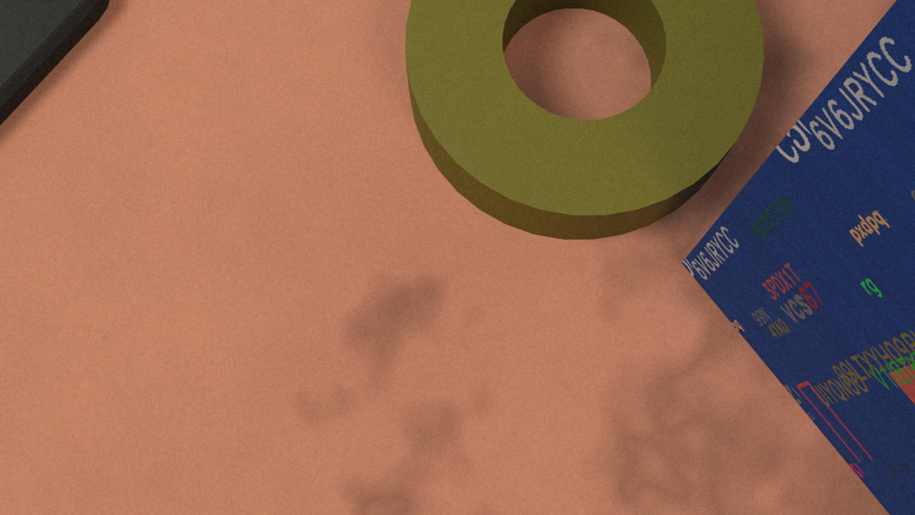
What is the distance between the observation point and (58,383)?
23.7cm

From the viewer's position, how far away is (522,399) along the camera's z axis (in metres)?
0.236

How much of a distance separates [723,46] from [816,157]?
7.7 centimetres

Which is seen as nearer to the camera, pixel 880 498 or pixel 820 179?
pixel 820 179

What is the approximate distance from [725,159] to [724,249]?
0.038 metres

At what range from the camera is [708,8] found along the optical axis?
9.24 inches

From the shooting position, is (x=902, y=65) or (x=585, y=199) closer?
(x=902, y=65)

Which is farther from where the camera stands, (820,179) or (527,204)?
(527,204)

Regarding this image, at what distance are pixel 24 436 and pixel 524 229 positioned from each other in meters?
0.107

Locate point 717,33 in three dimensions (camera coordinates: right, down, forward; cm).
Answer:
(5.1, -4.4, 23.3)

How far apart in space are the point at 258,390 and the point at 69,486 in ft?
0.133

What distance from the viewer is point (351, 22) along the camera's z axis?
254 mm

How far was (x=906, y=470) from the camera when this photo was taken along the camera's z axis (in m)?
0.207

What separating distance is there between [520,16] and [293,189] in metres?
0.059

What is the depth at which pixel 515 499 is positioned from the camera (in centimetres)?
23.2

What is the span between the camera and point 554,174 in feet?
0.744

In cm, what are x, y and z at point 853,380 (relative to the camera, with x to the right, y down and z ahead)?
(6.7, 2.1, 20.2)

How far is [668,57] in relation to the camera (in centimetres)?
23.2

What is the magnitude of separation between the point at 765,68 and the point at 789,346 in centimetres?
6.6

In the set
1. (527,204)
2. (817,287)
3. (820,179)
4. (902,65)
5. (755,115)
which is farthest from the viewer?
(755,115)

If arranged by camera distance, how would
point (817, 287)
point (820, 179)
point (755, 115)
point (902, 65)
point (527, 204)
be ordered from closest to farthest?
point (902, 65)
point (820, 179)
point (817, 287)
point (527, 204)
point (755, 115)

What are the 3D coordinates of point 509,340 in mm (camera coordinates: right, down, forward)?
(10, 16, 239)

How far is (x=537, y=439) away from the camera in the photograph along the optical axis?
0.234m
